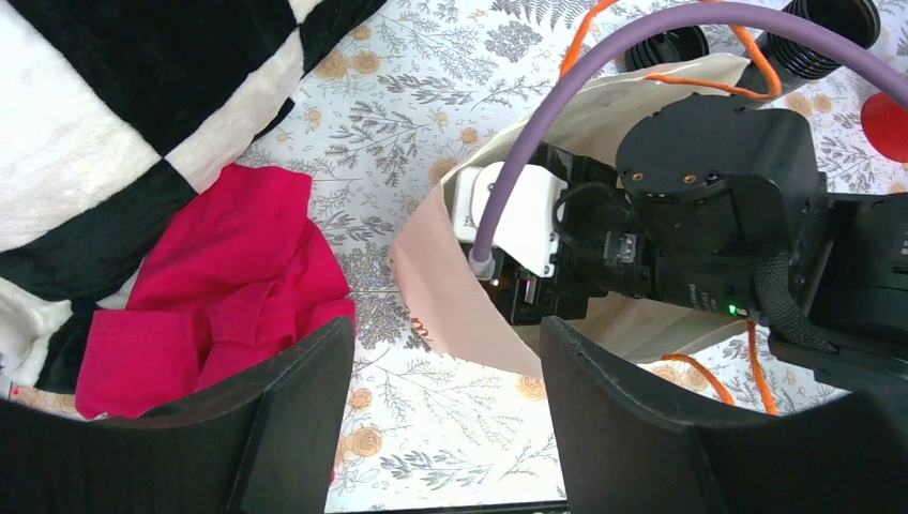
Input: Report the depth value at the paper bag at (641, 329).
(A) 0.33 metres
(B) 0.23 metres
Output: A
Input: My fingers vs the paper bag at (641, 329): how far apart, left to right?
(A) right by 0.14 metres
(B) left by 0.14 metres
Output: A
